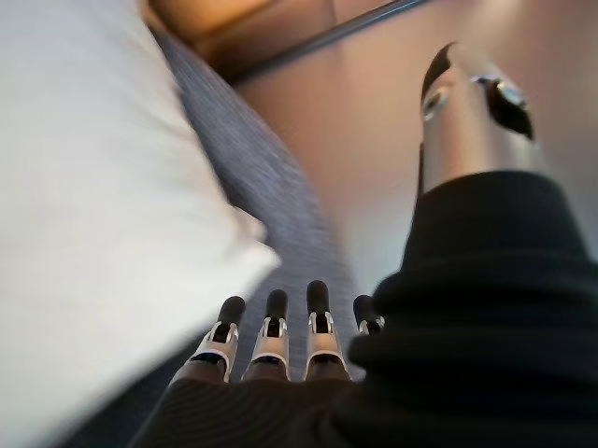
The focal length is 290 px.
Question: distance from camera to the spot at (109, 271)?
Answer: 22.5 cm

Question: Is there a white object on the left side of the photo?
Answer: Yes, a white object occupies the left side of the photo.

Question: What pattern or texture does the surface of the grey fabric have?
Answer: Mottled, fabric-like texture

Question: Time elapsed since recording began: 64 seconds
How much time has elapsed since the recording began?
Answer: The elapsed time since the recording began is 64 seconds.

Question: Compute the depth difference, the spot at (153, 337) minus the cushion seen at (85, 206).
Answer: 6.7 cm

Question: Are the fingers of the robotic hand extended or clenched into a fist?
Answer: Extended

